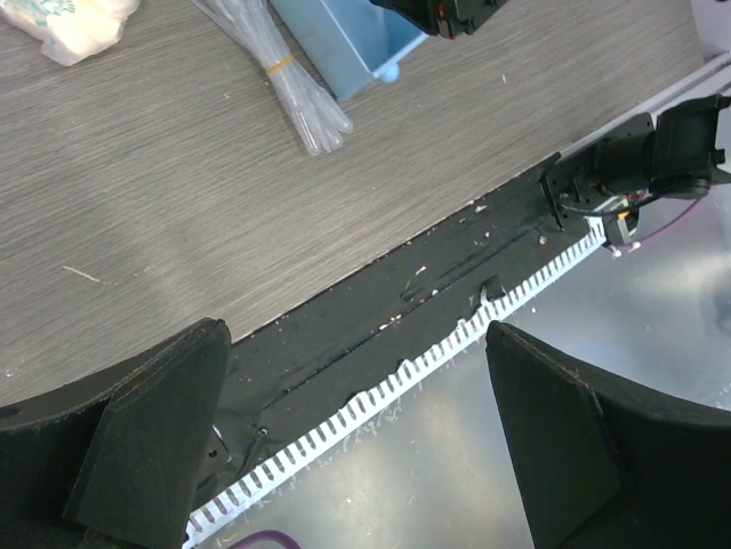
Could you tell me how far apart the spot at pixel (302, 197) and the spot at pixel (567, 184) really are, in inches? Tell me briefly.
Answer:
Best guess: 12.0 inches.
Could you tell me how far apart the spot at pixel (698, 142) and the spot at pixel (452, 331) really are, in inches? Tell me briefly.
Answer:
Best guess: 11.1 inches.
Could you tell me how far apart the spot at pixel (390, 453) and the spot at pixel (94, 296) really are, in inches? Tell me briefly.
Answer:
Best guess: 11.4 inches.
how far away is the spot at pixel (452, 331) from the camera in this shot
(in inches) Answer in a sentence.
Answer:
It's about 17.9 inches away.
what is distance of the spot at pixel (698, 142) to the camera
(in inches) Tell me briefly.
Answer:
Roughly 15.8 inches from the viewpoint.
